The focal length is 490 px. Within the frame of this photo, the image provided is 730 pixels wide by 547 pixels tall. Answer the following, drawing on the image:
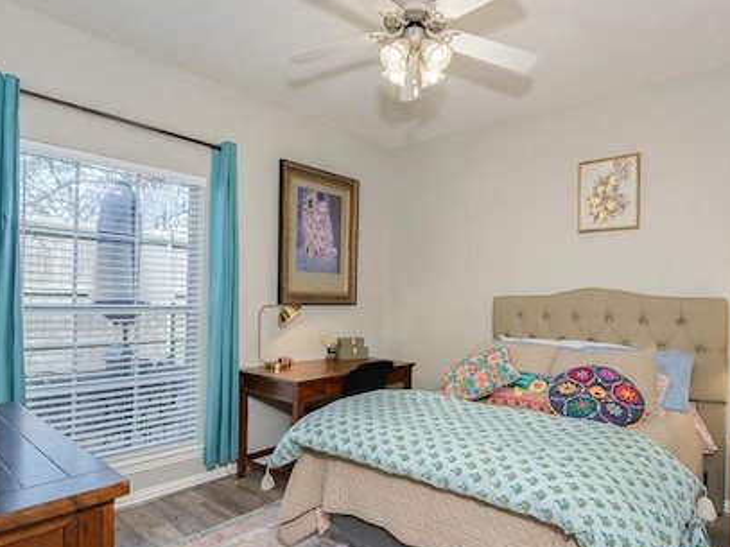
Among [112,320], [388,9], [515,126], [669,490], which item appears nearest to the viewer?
[669,490]

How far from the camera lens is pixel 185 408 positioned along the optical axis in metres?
3.37

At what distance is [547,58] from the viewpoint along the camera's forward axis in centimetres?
297

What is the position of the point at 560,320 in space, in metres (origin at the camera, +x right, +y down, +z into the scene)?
(1.42, 0.34, 3.43)

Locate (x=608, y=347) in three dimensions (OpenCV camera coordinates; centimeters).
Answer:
(156, 47, 300)

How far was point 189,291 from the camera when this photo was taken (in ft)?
11.2

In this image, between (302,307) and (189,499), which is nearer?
(189,499)

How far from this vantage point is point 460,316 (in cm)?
414

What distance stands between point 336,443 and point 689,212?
2.59 meters

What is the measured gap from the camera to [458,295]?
4169 millimetres

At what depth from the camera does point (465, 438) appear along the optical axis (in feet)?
6.36

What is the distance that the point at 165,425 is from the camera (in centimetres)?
327

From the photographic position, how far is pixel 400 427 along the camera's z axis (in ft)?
6.97

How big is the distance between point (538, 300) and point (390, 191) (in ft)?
6.18

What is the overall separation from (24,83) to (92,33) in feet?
1.62

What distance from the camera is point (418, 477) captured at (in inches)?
72.6

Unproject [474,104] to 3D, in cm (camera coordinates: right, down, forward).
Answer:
(82, -123, 369)

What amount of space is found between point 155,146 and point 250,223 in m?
0.77

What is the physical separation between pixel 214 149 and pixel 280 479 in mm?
2297

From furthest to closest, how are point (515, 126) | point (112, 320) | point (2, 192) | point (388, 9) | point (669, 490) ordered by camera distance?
point (515, 126) > point (112, 320) > point (2, 192) > point (388, 9) > point (669, 490)

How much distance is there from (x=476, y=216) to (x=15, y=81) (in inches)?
119

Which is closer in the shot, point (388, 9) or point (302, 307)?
point (388, 9)
